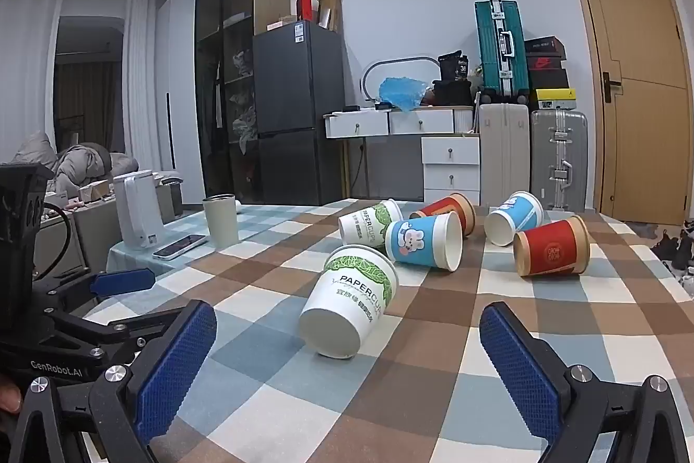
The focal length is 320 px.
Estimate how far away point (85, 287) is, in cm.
17.6
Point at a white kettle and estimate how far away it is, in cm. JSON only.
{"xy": [137, 205], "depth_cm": 77.3}
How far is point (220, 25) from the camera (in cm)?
230.0
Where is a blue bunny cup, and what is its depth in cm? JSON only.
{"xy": [433, 241], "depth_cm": 36.6}
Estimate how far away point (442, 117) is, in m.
1.79
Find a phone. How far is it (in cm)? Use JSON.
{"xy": [177, 247], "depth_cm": 79.4}
